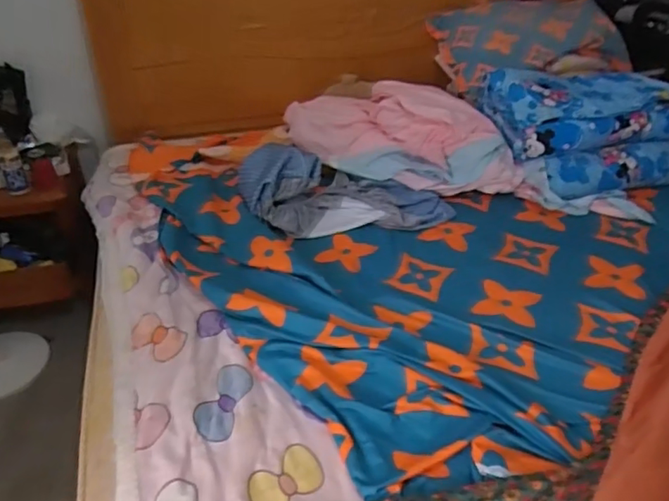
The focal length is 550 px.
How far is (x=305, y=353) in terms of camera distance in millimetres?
1171

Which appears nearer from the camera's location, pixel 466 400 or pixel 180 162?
pixel 466 400

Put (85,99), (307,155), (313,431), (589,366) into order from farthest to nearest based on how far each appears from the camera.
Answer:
(85,99) → (307,155) → (589,366) → (313,431)

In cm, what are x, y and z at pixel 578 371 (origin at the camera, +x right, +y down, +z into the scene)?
(51.4, 25.6, 116.1)

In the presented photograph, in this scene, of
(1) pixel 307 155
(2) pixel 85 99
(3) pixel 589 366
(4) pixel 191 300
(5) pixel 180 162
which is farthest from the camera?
(2) pixel 85 99

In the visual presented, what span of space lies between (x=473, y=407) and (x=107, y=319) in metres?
0.846

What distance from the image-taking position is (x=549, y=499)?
0.875m

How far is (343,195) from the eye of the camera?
1.648m

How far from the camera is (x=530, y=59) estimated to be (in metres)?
1.993

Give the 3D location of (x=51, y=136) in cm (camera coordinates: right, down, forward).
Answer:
(-105.2, -42.5, 204.2)

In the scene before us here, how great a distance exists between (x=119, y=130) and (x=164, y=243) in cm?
78.4

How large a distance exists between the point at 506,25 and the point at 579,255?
0.954 metres

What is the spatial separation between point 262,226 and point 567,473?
981 millimetres

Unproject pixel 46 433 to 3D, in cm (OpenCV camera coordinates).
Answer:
(-81.7, 51.7, 155.3)

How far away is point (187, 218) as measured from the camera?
1.554 meters

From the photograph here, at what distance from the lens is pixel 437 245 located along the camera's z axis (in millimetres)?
1550

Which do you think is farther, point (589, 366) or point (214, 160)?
point (214, 160)

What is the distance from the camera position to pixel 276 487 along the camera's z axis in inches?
37.19

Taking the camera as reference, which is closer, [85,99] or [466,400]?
[466,400]

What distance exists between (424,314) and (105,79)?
145.4 centimetres

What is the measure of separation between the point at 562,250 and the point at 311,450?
0.921 meters

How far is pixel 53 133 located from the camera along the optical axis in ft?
6.674

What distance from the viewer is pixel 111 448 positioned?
996 millimetres
